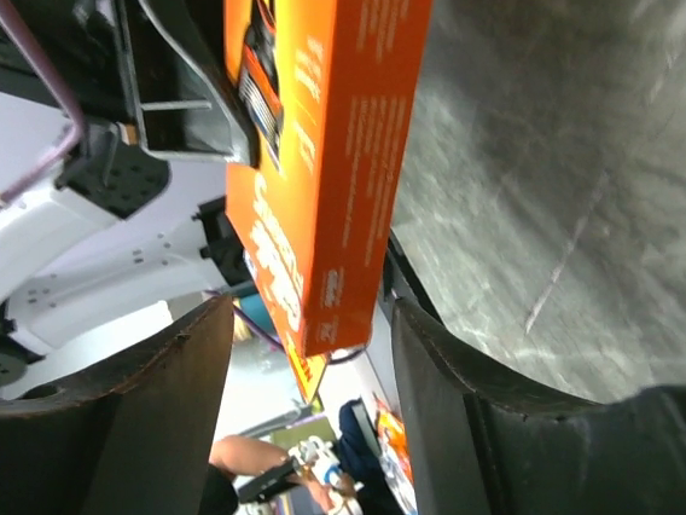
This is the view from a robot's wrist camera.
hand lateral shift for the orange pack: right 0.5 cm
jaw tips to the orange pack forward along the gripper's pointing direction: 2.1 cm
